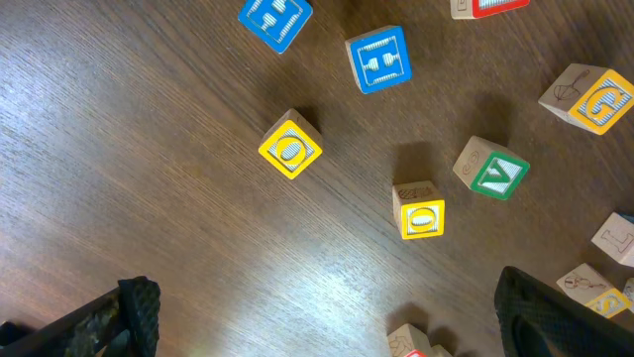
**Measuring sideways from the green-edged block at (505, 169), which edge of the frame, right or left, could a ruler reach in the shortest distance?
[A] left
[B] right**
B

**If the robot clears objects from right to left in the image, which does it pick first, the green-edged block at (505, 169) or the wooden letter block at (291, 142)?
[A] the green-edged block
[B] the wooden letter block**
A

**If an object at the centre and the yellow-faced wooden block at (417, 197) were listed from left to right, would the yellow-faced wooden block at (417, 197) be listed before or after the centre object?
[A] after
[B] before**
A

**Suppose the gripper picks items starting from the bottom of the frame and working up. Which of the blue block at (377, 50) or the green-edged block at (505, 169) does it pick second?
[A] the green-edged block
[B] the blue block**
B

